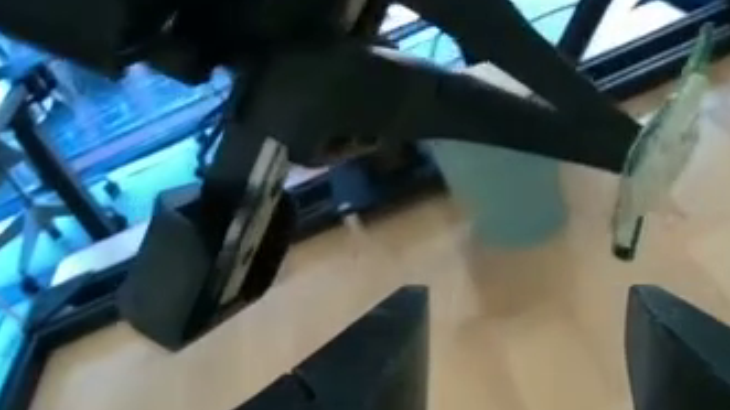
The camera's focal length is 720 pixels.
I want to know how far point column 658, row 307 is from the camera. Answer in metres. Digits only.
0.09
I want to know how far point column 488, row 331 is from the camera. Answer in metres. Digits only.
0.48
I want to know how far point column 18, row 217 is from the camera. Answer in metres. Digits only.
3.17
